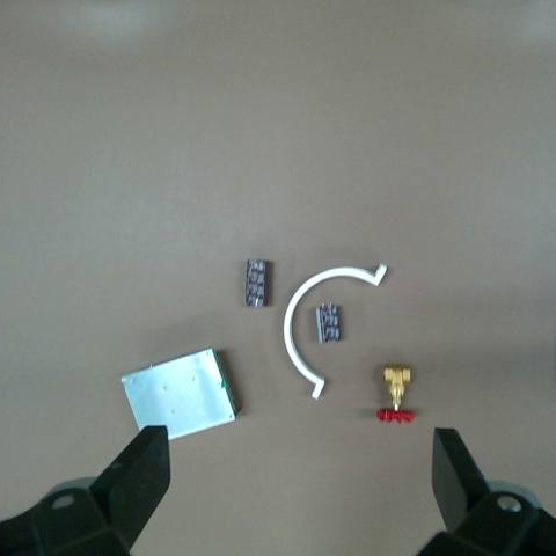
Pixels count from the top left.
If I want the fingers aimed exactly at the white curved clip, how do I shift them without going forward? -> right by 2.1in, then up by 1.4in
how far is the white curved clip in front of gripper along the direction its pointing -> 16.9in
